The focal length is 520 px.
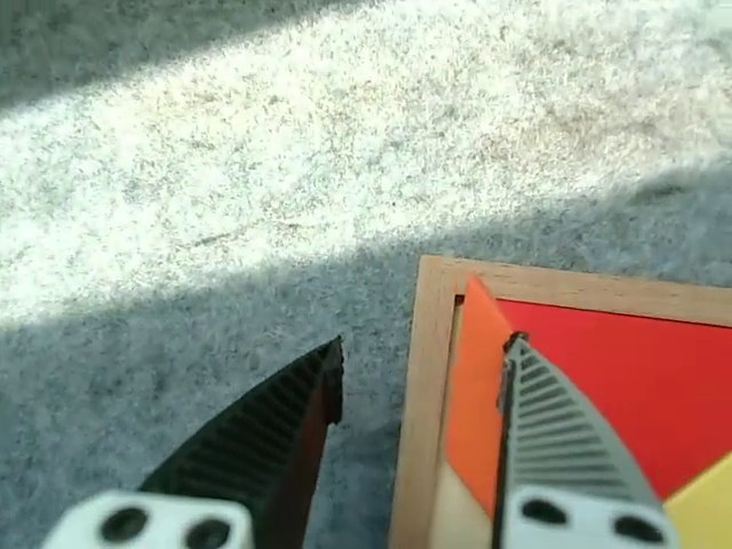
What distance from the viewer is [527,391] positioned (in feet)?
0.344

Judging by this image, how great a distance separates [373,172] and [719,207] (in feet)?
0.307

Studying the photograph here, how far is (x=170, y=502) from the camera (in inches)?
2.94

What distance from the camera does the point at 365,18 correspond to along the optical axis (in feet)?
0.482

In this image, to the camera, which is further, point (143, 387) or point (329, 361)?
point (143, 387)

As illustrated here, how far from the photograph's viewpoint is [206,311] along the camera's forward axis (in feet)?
0.492

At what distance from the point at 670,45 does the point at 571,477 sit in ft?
0.399

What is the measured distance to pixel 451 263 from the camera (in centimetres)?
14.1

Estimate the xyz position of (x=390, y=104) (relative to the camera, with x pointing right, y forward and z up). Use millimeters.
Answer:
(7, 146, 48)

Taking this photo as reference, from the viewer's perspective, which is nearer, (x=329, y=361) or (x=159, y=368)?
(x=329, y=361)

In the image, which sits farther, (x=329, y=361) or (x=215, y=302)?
(x=215, y=302)

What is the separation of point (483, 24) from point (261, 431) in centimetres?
12.2

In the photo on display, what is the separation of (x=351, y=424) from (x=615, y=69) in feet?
0.401

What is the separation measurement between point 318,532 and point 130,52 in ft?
0.491

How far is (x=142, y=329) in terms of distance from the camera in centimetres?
15.2

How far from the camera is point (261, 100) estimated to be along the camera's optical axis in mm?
149

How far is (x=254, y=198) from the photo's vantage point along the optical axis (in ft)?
0.490

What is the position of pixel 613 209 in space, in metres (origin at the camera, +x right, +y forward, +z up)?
(0.068, 0.141, 0.018)

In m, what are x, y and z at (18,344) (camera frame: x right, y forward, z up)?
(-0.103, 0.154, -0.021)

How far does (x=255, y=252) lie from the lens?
149mm

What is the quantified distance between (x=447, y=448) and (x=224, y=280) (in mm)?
78
